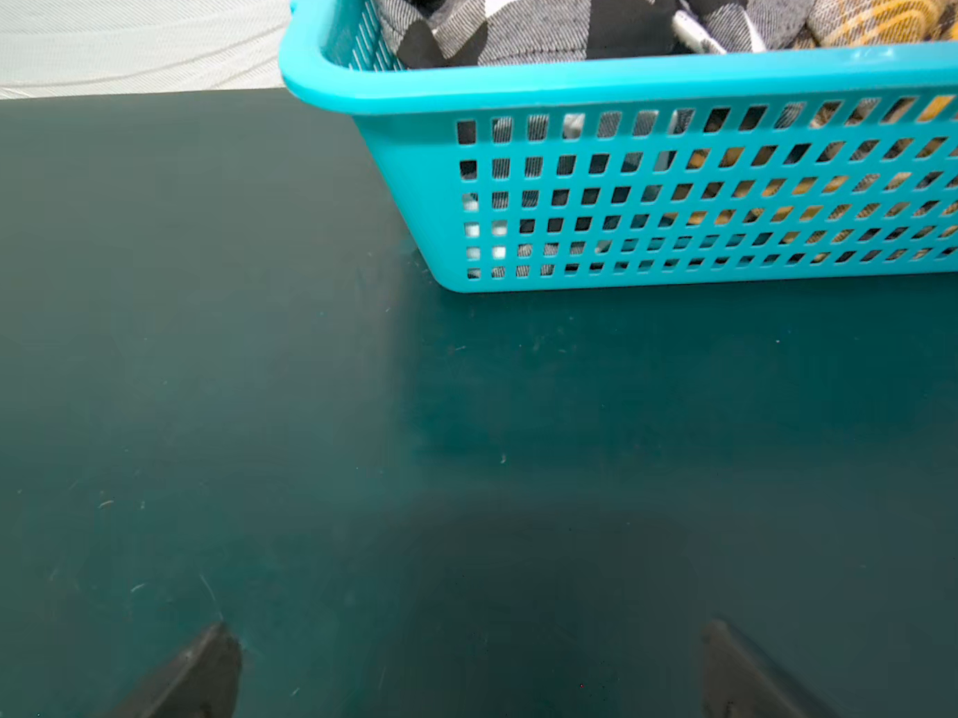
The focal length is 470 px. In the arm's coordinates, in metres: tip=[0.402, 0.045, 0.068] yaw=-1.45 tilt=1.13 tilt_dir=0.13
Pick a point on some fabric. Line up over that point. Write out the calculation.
Fabric: at (867, 12)
Going straight down, the gripper lands at: (454, 688)
Offset right in the picture ≈ 0.153 m
Offset up in the picture ≈ 0.180 m
Picture right, in the arm's axes = (cos(yaw), sin(yaw)) = (cos(-1.45), sin(-1.45)) = (0.121, -0.993)
Picture up, in the arm's axes = (-sin(yaw), cos(yaw)) = (0.993, 0.121)
Move = offset right × picture right + offset up × picture up = 0.153 × (0.121, -0.993) + 0.180 × (0.993, 0.121) = (0.197, -0.130) m
New position = tip + move = (0.402, 0.045) + (0.197, -0.130) = (0.599, -0.085) m
Distance to move = √(0.197² + (-0.130)²) = 0.236 m
Lined up to begin with (within 0.02 m)? 0.236 ≥ 0.02, so no
